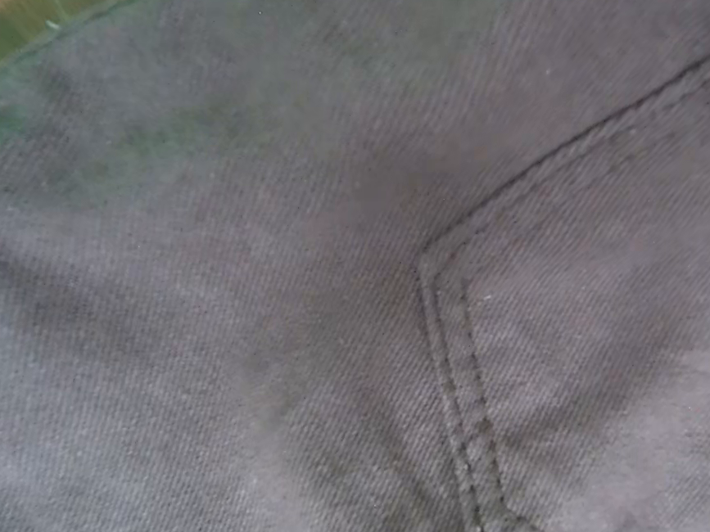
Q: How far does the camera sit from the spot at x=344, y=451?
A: About 13.3 cm.
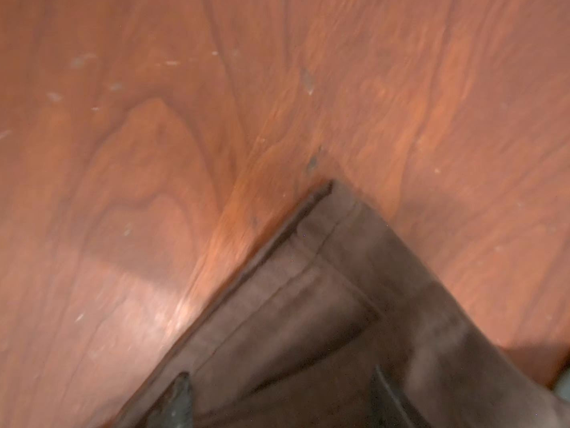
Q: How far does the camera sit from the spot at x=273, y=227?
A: About 10.8 cm.
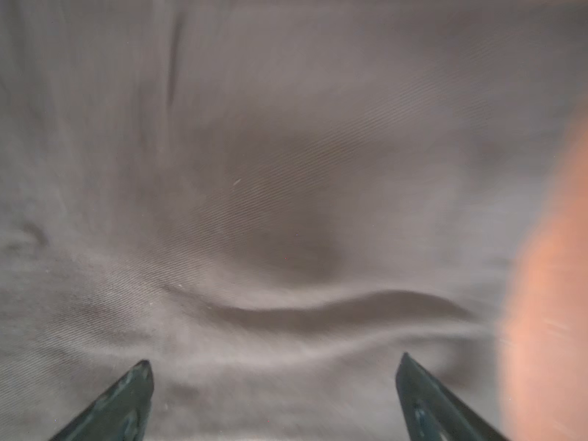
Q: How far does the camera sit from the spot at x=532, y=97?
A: About 15.9 cm.
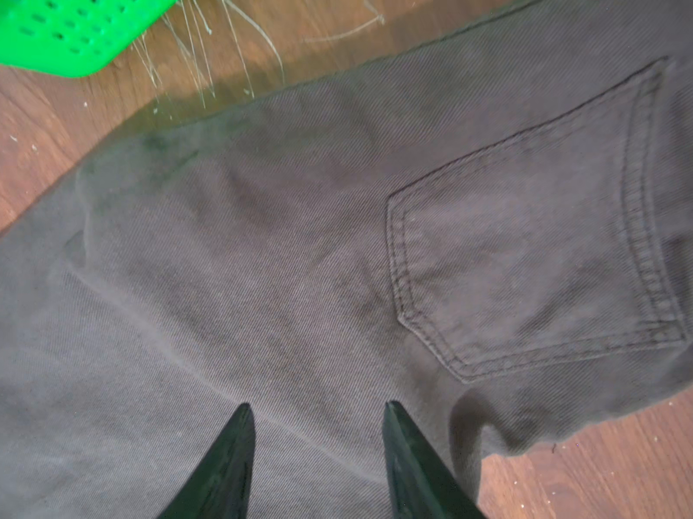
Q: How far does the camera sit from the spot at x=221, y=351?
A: About 16.7 cm.
